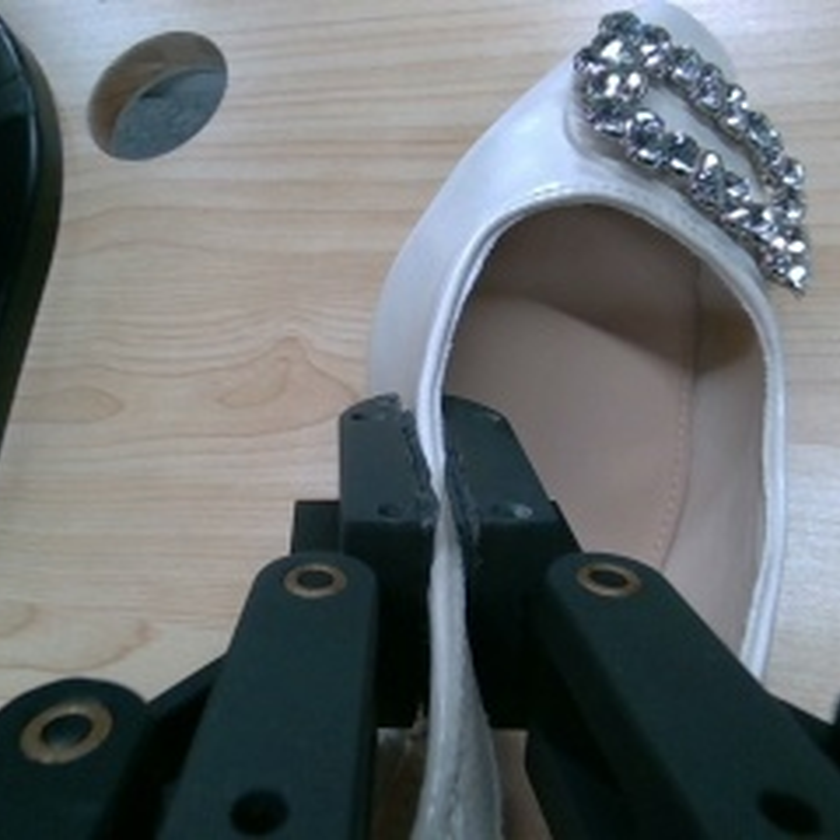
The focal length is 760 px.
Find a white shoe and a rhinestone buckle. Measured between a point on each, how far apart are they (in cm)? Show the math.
White shoe: pixel (575, 309), depth ≈ 16.5 cm
Rhinestone buckle: pixel (631, 61), depth ≈ 12.3 cm
Offset across the image ≈ 3.5 cm
Depth offset = 16.5 - 12.3 = 4.2 cm
Total distance = √(offset across the image² + depth offset²) = √(3.5² + 4.2²) = 5.5 cm
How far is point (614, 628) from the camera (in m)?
0.065
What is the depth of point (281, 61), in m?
0.235
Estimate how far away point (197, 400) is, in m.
0.205
